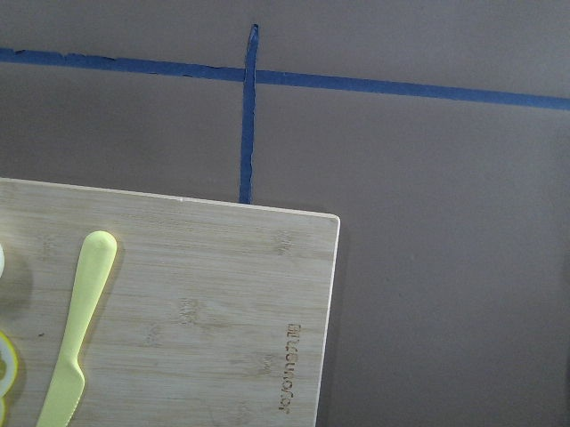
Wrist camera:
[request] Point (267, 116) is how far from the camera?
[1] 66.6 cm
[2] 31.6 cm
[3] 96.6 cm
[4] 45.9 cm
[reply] 2
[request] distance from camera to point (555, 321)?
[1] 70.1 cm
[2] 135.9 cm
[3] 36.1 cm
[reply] 3
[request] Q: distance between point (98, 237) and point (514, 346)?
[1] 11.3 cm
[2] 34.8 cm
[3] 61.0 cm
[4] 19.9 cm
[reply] 2
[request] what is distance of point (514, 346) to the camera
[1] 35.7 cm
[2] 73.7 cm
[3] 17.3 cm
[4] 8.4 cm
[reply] 1
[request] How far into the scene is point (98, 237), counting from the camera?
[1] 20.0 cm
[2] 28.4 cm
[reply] 2
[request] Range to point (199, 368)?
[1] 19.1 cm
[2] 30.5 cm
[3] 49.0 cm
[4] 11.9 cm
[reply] 2
